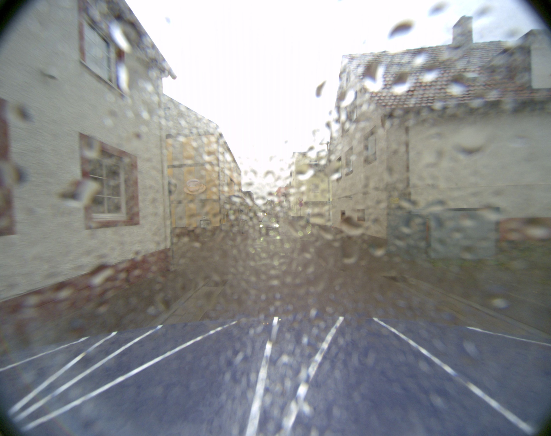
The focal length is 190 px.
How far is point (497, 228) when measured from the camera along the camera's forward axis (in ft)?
17.9

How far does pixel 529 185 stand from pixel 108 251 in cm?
1235

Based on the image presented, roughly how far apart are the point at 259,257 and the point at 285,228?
14235 mm

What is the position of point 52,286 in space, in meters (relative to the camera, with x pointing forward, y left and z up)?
(2.79, 3.24, -0.95)

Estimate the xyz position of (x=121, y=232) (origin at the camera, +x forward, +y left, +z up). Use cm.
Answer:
(406, 326, -26)

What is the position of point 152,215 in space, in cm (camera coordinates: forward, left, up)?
(518, 331, 14)

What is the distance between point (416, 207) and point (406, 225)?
1.37m

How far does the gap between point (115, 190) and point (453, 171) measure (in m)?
10.0

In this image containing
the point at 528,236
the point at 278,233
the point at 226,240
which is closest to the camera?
the point at 528,236

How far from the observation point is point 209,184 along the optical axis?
1742cm

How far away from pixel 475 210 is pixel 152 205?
1034cm

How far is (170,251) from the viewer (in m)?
6.07

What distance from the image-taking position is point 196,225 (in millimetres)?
17714

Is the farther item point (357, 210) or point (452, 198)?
point (357, 210)

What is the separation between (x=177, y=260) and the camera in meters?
8.63

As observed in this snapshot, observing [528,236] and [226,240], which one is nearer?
[528,236]

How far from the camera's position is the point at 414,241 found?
579 centimetres

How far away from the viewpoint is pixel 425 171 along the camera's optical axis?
6.82m

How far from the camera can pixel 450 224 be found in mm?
5619

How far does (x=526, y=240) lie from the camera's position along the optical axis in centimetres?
663

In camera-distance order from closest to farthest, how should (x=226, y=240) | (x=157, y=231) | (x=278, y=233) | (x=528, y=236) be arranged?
(x=157, y=231) → (x=528, y=236) → (x=226, y=240) → (x=278, y=233)

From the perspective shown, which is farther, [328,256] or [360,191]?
[360,191]

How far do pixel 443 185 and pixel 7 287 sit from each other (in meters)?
10.3
